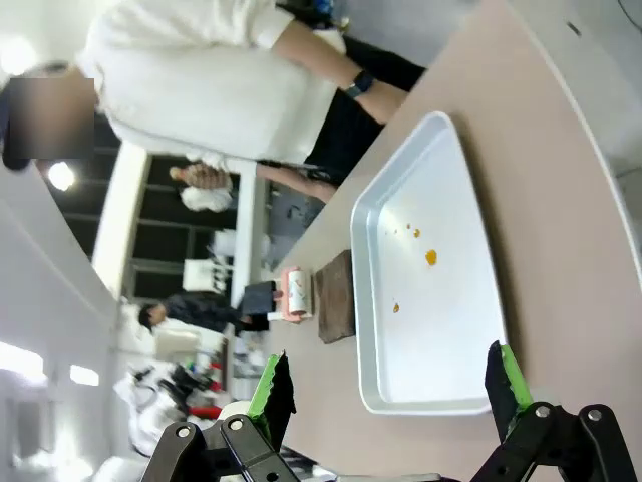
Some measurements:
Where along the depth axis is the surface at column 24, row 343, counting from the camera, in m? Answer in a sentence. Looking through the camera, the surface at column 24, row 343 is about 2.243 m away.
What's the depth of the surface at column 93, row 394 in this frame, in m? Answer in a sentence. The surface at column 93, row 394 has a depth from the camera of 3.927 m.
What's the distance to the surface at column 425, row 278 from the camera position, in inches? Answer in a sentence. The surface at column 425, row 278 has a depth from the camera of 18.1 in.
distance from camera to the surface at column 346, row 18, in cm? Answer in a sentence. From the lens, the surface at column 346, row 18 is about 322.3 cm away.
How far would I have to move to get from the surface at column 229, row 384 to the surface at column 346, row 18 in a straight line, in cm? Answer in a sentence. The distance from the surface at column 229, row 384 to the surface at column 346, row 18 is 350.9 cm.
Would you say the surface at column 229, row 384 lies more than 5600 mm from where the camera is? no
